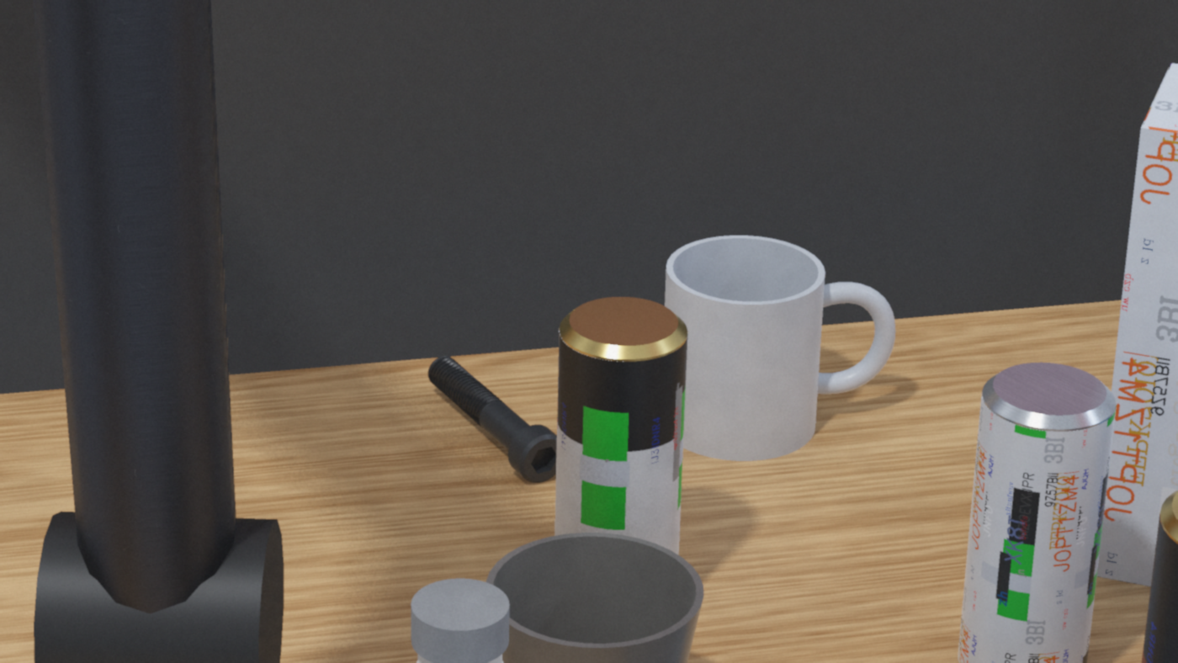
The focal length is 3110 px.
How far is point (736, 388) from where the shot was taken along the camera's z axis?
143.5 cm

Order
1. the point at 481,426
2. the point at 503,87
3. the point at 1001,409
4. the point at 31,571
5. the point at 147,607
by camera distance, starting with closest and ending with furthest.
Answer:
1. the point at 147,607
2. the point at 1001,409
3. the point at 31,571
4. the point at 481,426
5. the point at 503,87

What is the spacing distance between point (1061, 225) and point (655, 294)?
0.235 meters

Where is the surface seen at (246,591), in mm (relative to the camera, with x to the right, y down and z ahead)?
(-118, 90, 1076)

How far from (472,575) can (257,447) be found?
152 millimetres

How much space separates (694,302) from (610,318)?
148mm

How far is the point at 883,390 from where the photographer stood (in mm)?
1518

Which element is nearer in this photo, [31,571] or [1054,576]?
[1054,576]

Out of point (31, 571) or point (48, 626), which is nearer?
point (48, 626)

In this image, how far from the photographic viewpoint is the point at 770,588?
4.437 feet

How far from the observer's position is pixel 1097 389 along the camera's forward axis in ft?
4.060

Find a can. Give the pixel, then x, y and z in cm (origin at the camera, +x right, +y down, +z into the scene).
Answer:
[621,420], at (1.3, 3.6, 127.2)

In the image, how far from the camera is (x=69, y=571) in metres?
1.080

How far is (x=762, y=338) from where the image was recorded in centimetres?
142.4

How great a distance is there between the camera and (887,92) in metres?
1.684

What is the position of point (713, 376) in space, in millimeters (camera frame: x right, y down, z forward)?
(57, 21, 1436)

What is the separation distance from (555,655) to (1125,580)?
311 mm

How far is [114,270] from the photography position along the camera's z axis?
3.292 ft
